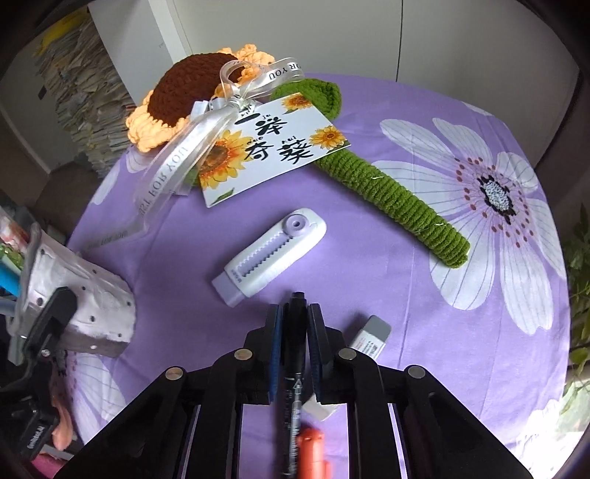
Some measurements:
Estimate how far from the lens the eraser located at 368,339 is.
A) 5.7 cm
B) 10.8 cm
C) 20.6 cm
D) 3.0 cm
B) 10.8 cm

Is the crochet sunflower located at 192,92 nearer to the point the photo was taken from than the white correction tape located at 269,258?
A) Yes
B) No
B) No

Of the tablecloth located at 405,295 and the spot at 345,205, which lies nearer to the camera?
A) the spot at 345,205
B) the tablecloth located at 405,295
B) the tablecloth located at 405,295

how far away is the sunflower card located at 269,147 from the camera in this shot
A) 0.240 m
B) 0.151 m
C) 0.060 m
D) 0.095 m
B) 0.151 m

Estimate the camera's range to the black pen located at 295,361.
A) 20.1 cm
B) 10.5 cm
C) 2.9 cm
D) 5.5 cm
B) 10.5 cm

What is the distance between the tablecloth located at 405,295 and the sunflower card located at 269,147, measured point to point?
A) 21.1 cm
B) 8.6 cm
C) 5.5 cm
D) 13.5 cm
D) 13.5 cm

